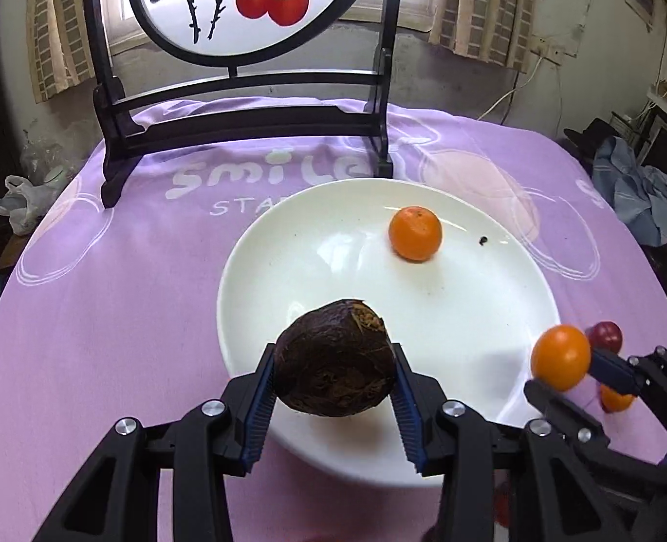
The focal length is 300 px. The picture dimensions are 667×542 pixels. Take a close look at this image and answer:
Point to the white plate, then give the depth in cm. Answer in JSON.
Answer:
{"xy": [507, 308], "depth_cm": 22.1}

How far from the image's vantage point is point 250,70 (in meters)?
0.76

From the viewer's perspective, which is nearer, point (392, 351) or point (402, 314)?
point (392, 351)

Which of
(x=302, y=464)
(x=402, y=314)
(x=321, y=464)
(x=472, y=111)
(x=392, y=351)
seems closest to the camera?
(x=392, y=351)

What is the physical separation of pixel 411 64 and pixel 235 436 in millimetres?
1045

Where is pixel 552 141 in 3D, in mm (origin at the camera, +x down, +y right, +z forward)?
(-267, 446, 448)

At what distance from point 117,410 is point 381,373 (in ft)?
0.62

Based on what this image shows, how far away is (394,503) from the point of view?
5.37 inches

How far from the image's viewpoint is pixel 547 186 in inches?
13.47

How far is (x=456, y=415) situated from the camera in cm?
7.0

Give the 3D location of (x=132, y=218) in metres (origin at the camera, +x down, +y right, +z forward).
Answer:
(-0.058, -0.217, 0.268)

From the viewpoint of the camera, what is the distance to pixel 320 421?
0.527 feet

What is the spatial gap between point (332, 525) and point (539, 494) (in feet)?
0.46

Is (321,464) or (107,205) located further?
(107,205)

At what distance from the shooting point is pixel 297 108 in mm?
318

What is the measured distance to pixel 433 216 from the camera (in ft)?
0.77

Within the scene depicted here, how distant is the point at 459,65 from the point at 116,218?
1.04m

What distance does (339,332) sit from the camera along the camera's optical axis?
0.301ft

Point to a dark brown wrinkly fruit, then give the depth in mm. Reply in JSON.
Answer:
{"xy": [334, 358], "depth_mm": 90}
